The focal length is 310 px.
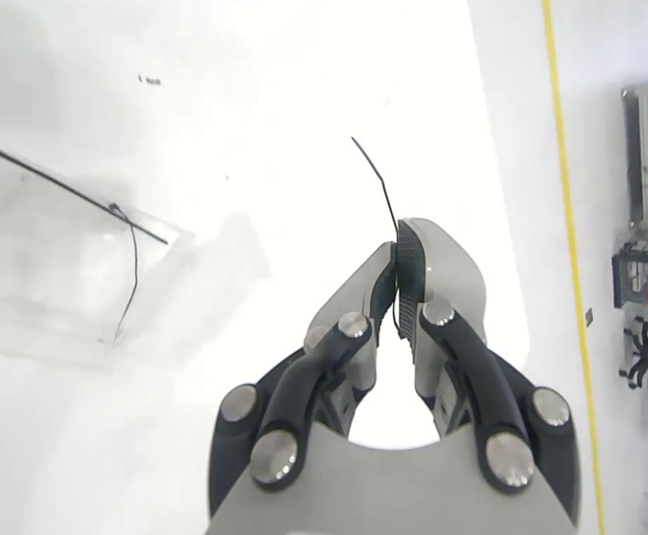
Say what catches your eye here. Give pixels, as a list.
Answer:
- thin black zip tie [386, 195]
- clear plastic bag [7, 283]

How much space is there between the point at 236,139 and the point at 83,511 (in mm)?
278

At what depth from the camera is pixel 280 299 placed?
30.0 centimetres

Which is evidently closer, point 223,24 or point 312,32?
point 223,24

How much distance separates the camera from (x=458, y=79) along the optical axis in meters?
0.354

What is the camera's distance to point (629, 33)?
178.8 centimetres

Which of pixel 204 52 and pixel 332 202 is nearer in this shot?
pixel 204 52

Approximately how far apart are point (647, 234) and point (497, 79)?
221.2 cm

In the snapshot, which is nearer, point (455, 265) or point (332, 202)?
point (455, 265)

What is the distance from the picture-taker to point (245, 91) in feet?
0.864

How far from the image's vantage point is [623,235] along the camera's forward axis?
212.0cm

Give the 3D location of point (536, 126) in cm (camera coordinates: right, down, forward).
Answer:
(119.4, -80.2, 147.0)

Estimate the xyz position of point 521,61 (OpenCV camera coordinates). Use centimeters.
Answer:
(103.4, -109.6, 135.7)

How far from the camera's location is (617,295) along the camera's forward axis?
7.028ft

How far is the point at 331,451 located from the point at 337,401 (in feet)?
0.059

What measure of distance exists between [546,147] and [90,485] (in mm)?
2112

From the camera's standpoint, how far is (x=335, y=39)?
284mm

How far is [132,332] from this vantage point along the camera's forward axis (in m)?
0.261
